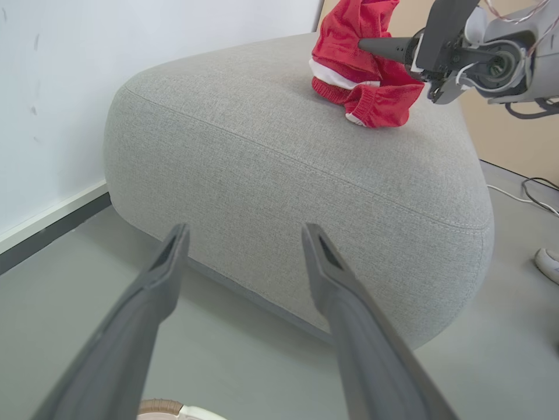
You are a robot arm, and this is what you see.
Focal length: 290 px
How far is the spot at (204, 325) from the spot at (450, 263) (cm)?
37.2
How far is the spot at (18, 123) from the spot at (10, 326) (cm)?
31.0
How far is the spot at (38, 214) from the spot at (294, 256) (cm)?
45.5
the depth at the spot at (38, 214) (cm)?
43.8
